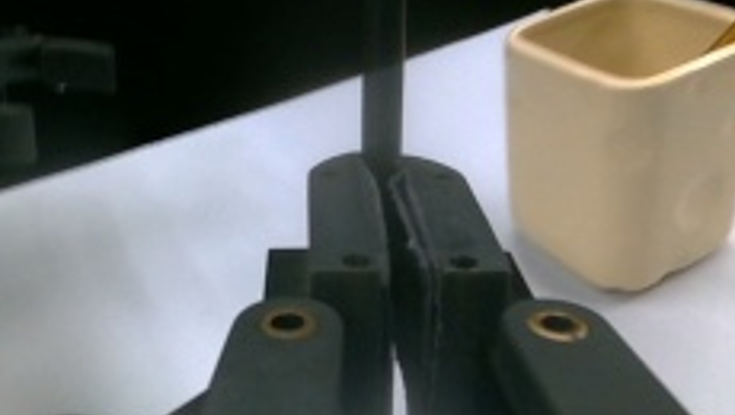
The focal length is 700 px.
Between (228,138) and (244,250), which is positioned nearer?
(244,250)

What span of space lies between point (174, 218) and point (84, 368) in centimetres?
11.9

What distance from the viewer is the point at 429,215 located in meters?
0.088

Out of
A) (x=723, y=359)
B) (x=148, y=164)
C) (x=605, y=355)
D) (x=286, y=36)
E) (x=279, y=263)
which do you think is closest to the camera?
(x=605, y=355)

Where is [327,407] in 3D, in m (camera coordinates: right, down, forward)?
(-0.004, 0.017, 0.060)

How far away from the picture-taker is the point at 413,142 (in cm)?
46.3

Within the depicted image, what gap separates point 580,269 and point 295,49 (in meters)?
0.653

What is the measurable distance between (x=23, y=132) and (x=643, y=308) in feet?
0.894

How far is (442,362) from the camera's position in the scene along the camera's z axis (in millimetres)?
79

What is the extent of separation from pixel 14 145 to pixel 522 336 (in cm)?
24.9

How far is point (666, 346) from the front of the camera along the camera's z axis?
0.298 metres

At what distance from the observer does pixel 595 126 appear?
10.91 inches

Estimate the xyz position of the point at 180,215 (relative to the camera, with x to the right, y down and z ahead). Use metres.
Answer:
(-0.116, 0.005, 0.424)

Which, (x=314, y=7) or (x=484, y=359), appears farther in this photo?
(x=314, y=7)

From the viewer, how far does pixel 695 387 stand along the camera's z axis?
281mm

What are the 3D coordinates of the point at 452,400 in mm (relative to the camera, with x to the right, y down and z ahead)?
(9, 22, 81)

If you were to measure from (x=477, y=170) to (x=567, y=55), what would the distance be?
0.106 m

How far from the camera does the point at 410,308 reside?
0.084m

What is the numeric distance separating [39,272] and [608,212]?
0.311 meters

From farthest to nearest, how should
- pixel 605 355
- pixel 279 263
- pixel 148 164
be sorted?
pixel 148 164 > pixel 279 263 > pixel 605 355

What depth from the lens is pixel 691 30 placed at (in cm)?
31.3

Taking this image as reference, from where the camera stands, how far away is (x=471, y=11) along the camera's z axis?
3.355ft

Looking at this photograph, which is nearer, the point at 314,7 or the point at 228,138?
the point at 228,138
